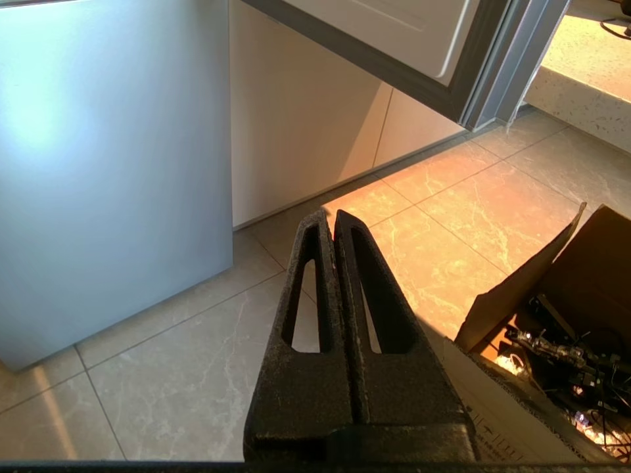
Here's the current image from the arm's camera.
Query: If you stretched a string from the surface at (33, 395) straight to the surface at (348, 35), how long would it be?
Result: 101.4 cm
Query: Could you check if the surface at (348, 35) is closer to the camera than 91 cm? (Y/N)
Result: Y
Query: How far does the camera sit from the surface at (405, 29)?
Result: 40.6 cm
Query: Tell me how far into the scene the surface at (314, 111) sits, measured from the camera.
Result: 116.8 cm
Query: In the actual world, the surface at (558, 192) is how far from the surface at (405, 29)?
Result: 156.6 cm
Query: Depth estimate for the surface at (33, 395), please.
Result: 93.3 cm
